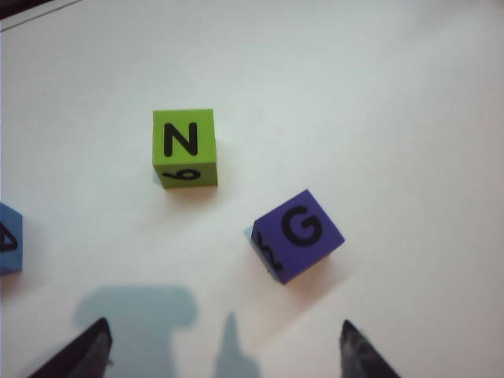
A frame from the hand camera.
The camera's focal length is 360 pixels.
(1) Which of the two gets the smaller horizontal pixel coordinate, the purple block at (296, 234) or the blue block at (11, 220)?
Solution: the blue block
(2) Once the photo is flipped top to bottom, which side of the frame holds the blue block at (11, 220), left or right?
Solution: left
